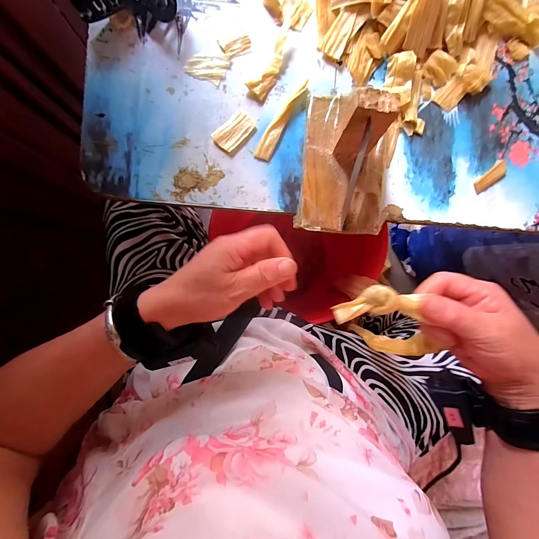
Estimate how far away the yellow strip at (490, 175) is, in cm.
33.2
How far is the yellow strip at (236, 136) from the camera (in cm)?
30.6
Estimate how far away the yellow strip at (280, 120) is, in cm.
30.6
